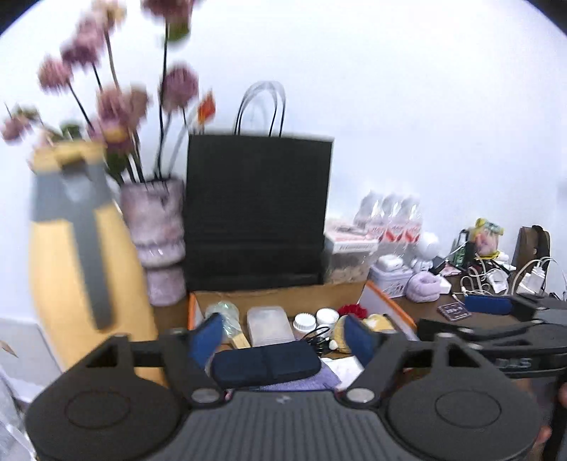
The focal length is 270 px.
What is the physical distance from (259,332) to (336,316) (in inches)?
6.19

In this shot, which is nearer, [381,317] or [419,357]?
[419,357]

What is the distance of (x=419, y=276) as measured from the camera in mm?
561

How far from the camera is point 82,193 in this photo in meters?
0.134

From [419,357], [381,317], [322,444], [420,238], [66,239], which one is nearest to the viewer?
[322,444]

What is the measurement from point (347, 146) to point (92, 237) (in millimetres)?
538

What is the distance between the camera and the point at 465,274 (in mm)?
688

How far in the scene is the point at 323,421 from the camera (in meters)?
0.051

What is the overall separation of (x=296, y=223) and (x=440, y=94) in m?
0.559

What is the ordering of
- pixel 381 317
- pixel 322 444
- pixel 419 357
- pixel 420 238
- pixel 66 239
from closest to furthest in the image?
1. pixel 322 444
2. pixel 419 357
3. pixel 66 239
4. pixel 381 317
5. pixel 420 238

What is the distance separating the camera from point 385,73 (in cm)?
48.2

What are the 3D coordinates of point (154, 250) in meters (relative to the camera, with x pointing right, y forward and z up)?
(-0.226, 0.419, 0.011)

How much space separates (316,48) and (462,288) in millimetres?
702

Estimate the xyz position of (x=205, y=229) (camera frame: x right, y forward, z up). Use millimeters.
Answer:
(-139, 444, 47)

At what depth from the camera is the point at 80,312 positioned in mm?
168

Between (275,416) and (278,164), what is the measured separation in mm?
420

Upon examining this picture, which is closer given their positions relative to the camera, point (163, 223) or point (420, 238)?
point (163, 223)

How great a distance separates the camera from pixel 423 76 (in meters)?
0.497

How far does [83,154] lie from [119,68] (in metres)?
0.405

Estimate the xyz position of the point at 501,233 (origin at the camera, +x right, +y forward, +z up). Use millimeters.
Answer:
(828, 753, 89)

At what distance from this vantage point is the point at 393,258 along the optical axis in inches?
22.53

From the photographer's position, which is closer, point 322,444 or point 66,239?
point 322,444

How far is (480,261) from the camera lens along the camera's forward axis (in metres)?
0.708
